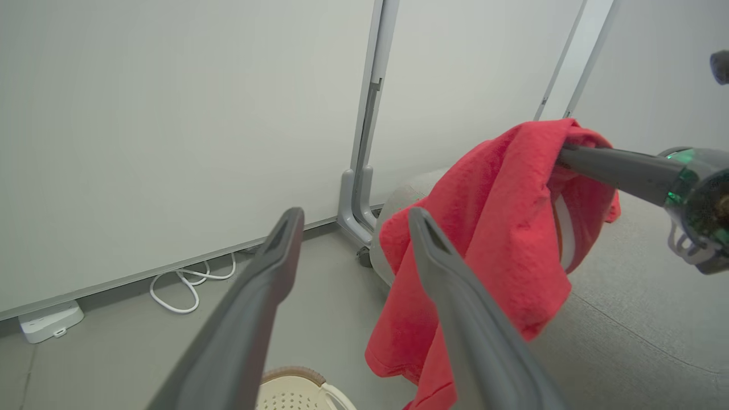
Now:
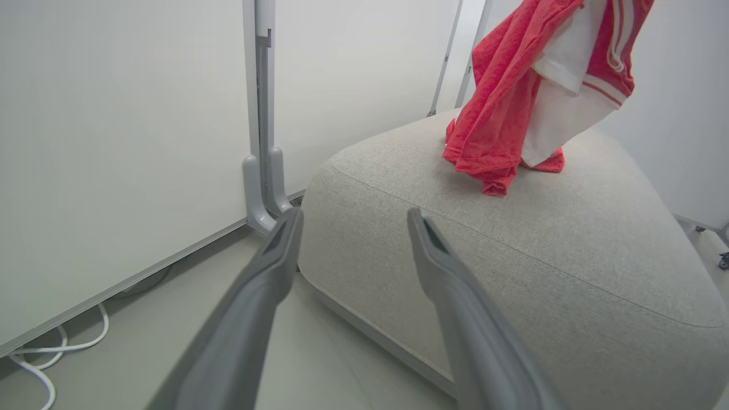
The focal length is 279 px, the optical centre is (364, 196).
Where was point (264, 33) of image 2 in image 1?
[376, 80]
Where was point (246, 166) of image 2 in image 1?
[345, 177]
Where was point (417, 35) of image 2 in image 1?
[513, 80]
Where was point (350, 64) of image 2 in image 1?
[442, 104]
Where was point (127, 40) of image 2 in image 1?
[291, 85]
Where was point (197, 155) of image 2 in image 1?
[315, 163]
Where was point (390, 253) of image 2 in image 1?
hidden
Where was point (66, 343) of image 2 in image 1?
[209, 272]
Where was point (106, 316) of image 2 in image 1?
[234, 263]
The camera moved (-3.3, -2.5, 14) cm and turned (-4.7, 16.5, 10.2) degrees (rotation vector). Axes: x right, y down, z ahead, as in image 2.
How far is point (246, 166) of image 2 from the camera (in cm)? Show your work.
In image 1: (345, 177)
Lens distortion: small
Without the rotation = (345, 177) rotated by (4.7, -16.5, -10.2) degrees = (255, 163)
Shift in x = 255 - 246 = 9 px, too small to triangulate
Depth ~ 64.7 cm
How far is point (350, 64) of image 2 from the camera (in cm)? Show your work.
In image 1: (442, 104)
Lens distortion: small
Without the rotation = (442, 104) rotated by (4.7, -16.5, -10.2) degrees = (342, 76)
Shift in y = 76 - 64 = 12 px
Pixels from centre = 76 - 196 = -120 px
Depth = (focal length * move down - pixels from centre * move ahead) / shift = (279 * (-2.5) - (-120) * 14) / 12 = (-697.5 - (-1680)) / 12 = 982.5 / 12 = 81.9 cm
